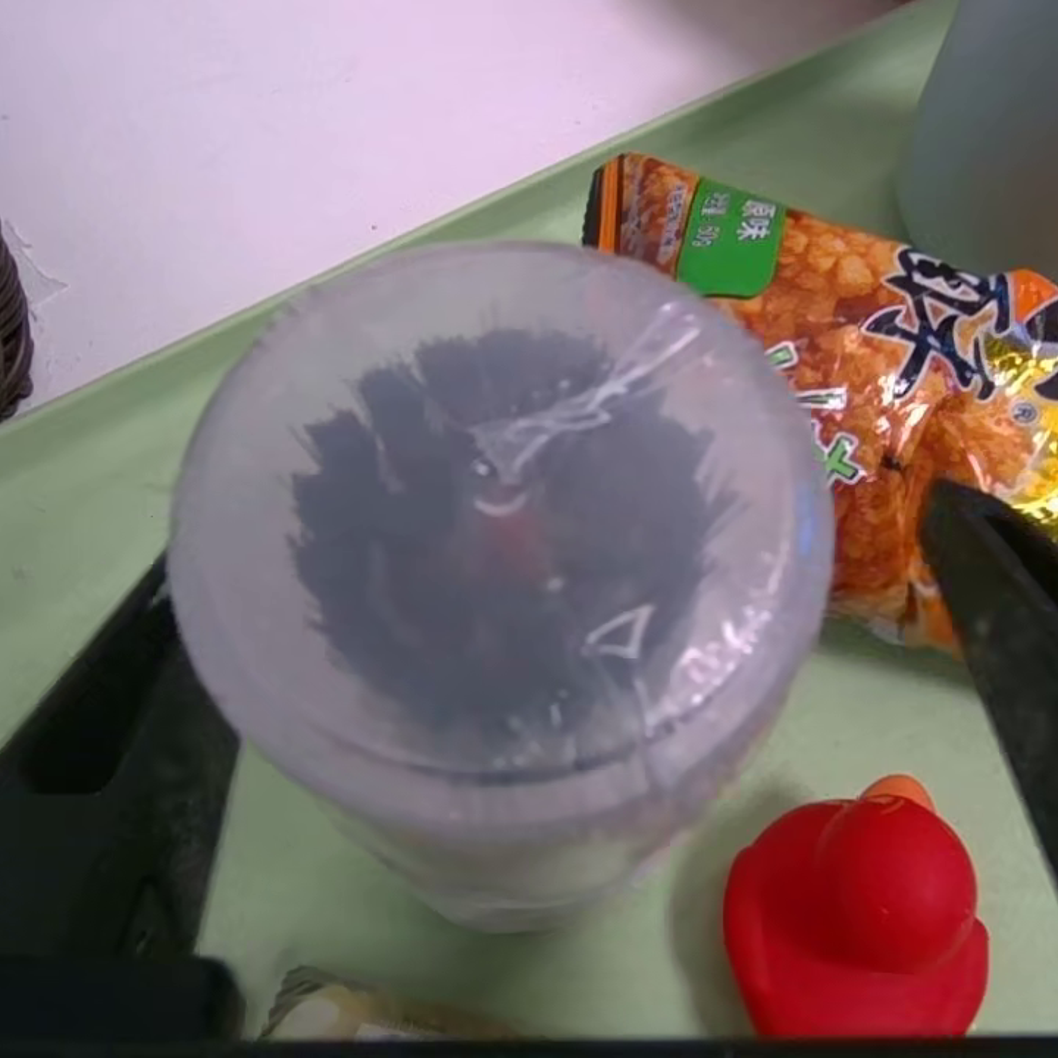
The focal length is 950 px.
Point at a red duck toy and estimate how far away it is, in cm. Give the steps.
Position in the image: (853, 927)
Opposite edges: (725, 906), (974, 906)
Size in pixels = 974 - 725 = 249 px
Physical size ≈ 4.2 cm
Depth = focal length * physical size / size in pixels = 950 * 4.2 / 249 = 16.0 cm
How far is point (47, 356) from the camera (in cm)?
24.4
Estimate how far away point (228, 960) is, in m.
0.184
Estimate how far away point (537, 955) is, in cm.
18.3
